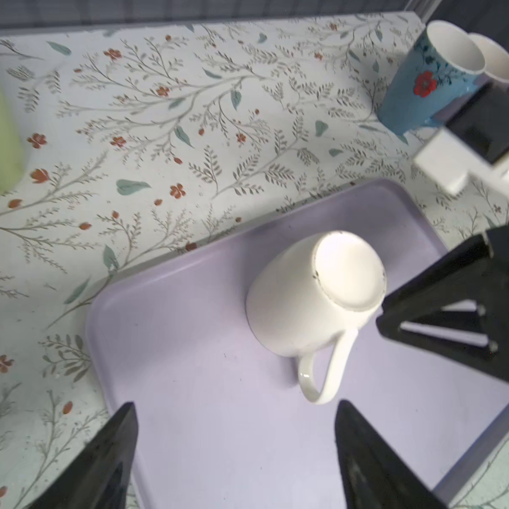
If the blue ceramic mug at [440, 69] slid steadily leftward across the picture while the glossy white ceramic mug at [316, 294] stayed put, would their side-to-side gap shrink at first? Yes
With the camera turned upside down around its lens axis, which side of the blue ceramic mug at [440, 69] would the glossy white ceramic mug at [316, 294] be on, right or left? Right
